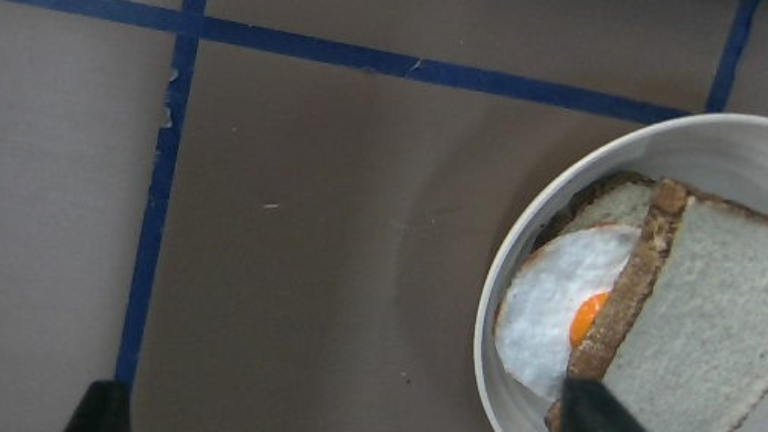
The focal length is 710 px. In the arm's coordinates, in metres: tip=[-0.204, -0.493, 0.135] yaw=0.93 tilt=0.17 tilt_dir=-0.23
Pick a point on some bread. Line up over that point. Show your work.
Bread: pixel (678, 336)
Spot straight below the gripper: (289, 192)
Offset right in the picture ≈ 0.161 m
Offset up in the picture ≈ -0.057 m
Picture right, in the arm's axes = (cos(yaw), sin(yaw)) = (cos(0.93), sin(0.93)) = (0.598, 0.802)
Picture up, in the arm's axes = (-sin(yaw), cos(yaw)) = (-0.802, 0.598)
Move = offset right × picture right + offset up × picture up = 0.161 × (0.598, 0.802) + (-0.057) × (-0.802, 0.598) = (0.142, 0.095) m
Target = tip + move = (-0.204, -0.493) + (0.142, 0.095) = (-0.062, -0.398) m
Length of the move = √(0.142² + 0.095²) = 0.171 m
Lined up before the move (within 0.02 m)? 0.171 ≥ 0.02, so no
